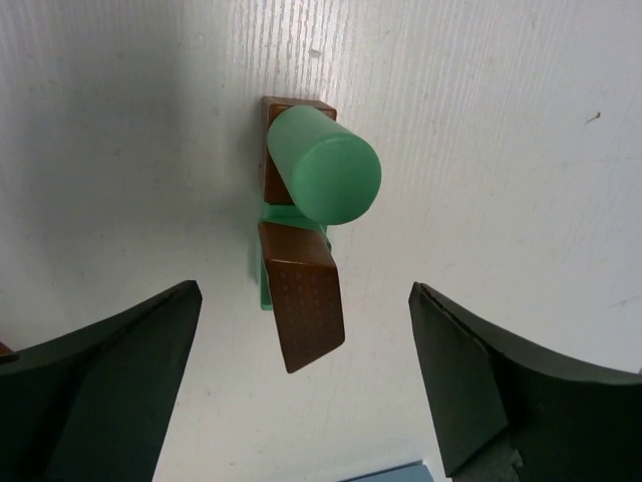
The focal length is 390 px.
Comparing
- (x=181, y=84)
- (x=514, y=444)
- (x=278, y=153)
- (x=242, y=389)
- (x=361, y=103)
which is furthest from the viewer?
(x=242, y=389)

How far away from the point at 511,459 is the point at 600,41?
239 mm

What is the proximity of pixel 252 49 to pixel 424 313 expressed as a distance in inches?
5.42

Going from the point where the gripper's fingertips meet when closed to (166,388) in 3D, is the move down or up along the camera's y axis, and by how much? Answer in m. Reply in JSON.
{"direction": "down", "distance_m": 0.026}

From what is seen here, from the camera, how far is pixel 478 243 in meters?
0.258

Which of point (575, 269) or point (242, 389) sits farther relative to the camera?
point (575, 269)

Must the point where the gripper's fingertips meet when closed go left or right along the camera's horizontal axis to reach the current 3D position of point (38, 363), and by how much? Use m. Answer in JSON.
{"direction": "left", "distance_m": 0.046}

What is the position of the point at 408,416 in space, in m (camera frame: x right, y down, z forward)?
(0.072, 0.140, 0.324)

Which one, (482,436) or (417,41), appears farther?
(417,41)

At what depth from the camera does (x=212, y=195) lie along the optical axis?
0.666ft

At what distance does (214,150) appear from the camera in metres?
0.193

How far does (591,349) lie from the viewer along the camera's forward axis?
0.342 metres

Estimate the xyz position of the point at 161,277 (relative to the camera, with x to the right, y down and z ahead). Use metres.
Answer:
(-0.089, 0.017, 0.217)

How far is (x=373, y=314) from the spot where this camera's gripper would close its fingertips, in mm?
126

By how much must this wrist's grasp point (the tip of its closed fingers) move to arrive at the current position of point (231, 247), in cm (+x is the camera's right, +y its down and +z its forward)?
(-4.4, -1.6, 6.9)

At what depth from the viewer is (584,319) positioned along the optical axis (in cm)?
32.1

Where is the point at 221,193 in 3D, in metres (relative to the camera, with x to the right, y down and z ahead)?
(-0.052, -0.028, 0.203)

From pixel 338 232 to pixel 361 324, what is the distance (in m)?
0.073

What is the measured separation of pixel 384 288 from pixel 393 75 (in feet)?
0.421

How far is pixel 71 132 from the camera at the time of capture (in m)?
0.175

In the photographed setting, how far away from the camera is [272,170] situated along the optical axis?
0.572 feet

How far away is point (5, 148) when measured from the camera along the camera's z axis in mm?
172

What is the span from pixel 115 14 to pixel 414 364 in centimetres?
27.7

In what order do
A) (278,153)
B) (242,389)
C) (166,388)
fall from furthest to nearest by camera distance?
1. (242,389)
2. (278,153)
3. (166,388)

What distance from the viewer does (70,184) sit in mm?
185

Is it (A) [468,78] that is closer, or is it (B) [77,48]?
(B) [77,48]

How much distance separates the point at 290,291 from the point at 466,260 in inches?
6.63
